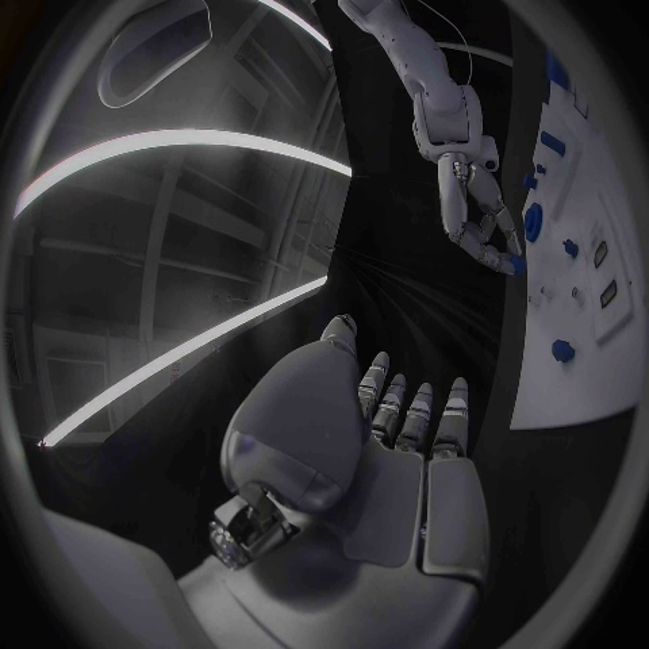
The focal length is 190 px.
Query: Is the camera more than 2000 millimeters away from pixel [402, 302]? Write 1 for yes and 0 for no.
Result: 0
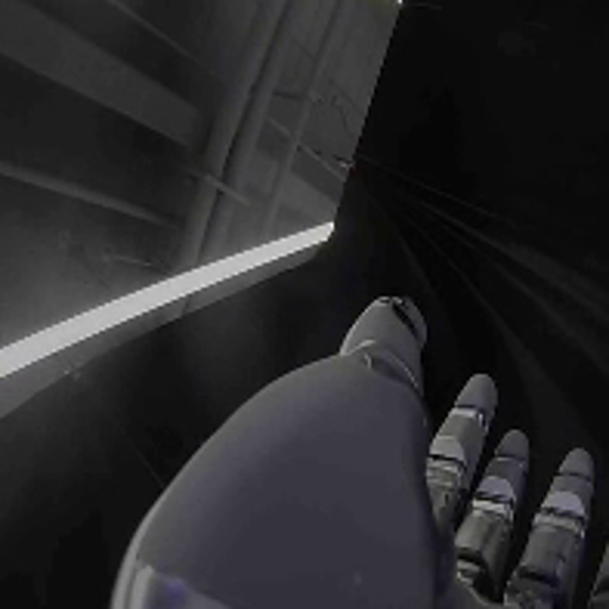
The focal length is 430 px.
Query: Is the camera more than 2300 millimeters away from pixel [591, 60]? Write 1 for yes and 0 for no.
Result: 0
